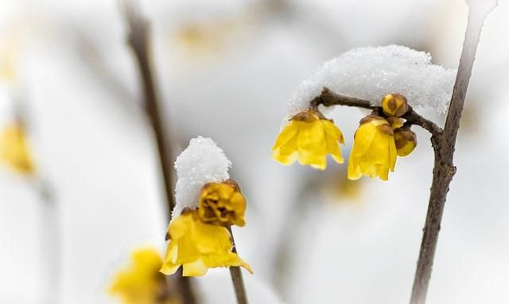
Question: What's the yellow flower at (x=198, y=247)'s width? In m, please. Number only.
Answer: 0.025

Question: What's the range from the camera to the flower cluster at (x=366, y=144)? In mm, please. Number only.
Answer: 283

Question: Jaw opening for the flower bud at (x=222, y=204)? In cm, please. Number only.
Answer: 1.4

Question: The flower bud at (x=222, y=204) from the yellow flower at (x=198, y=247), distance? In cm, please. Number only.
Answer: 1.4

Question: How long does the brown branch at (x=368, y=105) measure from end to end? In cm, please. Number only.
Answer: 3.9

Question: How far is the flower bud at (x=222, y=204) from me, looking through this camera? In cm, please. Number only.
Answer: 27.3

